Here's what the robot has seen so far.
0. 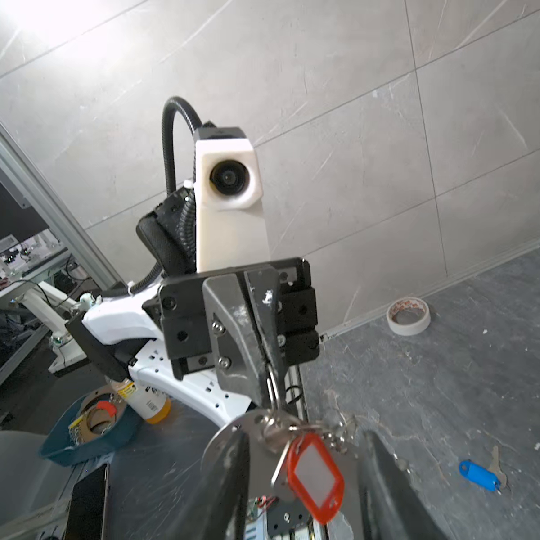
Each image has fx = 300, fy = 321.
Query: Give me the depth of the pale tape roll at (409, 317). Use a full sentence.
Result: In this image, the depth of the pale tape roll at (409, 317) is roughly 68.0 centimeters.
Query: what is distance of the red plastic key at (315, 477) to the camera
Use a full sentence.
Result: Looking through the camera, the red plastic key at (315, 477) is about 11.9 centimeters away.
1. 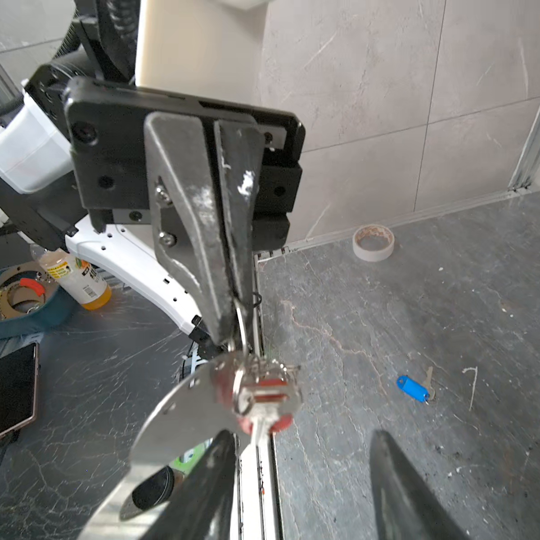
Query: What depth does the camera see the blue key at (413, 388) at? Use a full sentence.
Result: The photo places the blue key at (413, 388) at a depth of 46.8 centimeters.
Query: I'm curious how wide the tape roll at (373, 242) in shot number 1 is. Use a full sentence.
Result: The tape roll at (373, 242) in shot number 1 is roughly 9.3 centimeters across.
